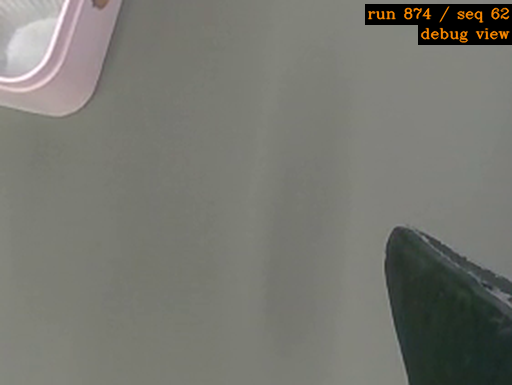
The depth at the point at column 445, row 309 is 12.0 centimeters.
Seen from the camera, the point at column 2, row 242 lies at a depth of 35.8 centimeters.
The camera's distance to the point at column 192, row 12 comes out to 36.8 centimeters.
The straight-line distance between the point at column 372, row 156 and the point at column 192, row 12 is 12.0 centimeters.
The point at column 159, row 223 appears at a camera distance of 34.9 centimeters.
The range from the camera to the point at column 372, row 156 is 34.2 centimeters.
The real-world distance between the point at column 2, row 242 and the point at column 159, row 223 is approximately 8.3 centimeters.
